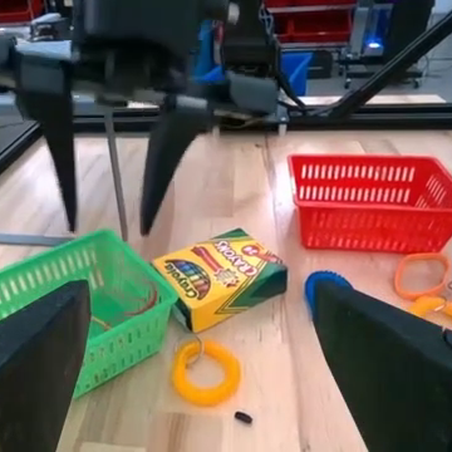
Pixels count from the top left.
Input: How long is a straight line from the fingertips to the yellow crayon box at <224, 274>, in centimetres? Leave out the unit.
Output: 23.4
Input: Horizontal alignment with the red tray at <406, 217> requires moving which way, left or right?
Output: right
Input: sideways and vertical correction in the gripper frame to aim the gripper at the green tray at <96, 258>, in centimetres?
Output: left: 7.4, then down: 8.9
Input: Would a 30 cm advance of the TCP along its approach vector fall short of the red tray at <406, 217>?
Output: no
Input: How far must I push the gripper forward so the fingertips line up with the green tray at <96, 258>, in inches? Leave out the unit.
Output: 9.0
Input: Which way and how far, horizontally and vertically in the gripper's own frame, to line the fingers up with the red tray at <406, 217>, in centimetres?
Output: right: 20.0, then down: 5.7
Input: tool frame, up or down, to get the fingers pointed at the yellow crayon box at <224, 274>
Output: down
